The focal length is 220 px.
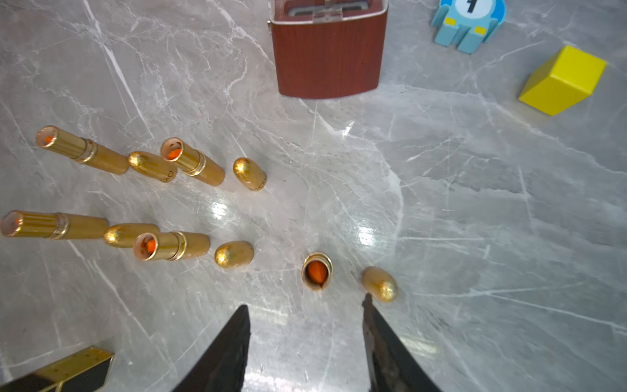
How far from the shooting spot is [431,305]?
0.540ft

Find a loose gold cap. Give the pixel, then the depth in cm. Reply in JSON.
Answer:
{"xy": [249, 175], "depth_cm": 16.7}

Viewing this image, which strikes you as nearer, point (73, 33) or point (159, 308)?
point (159, 308)

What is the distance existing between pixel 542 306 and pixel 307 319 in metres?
0.170

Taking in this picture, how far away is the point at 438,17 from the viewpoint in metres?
0.206

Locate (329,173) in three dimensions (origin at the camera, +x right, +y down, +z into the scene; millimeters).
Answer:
(20, -14, 193)

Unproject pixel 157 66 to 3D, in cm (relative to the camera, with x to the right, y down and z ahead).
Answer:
(-15.9, -12.5, 23.4)

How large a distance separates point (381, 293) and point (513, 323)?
0.356 feet

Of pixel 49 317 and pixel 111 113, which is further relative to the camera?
pixel 111 113

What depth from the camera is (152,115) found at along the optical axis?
22.2 cm

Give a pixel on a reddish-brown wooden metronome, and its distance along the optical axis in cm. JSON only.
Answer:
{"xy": [329, 57], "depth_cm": 17.7}

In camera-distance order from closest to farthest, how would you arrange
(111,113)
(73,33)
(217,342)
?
(217,342) < (111,113) < (73,33)

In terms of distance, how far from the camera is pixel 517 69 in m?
0.196

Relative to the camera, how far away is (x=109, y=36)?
0.818 feet

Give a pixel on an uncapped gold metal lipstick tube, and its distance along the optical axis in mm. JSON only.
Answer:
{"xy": [317, 271], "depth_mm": 124}

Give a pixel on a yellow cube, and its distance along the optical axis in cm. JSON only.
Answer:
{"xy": [563, 79], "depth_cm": 16.0}

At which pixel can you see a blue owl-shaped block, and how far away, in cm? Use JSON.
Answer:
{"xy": [468, 20], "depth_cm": 19.0}

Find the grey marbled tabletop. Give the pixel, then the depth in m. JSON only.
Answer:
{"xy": [475, 203], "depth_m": 0.176}

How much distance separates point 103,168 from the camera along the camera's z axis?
19.7 centimetres

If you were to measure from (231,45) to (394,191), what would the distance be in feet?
0.704

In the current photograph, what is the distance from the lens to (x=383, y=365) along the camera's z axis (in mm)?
74

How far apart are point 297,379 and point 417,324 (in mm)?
97

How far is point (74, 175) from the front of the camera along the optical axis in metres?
0.217
